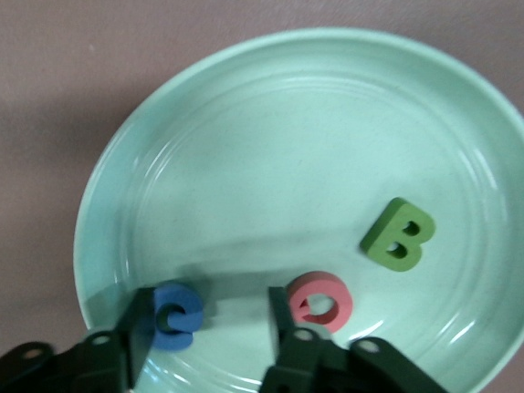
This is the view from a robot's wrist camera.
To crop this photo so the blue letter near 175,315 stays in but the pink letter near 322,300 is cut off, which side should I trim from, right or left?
right
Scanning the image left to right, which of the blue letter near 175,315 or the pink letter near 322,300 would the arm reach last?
the pink letter
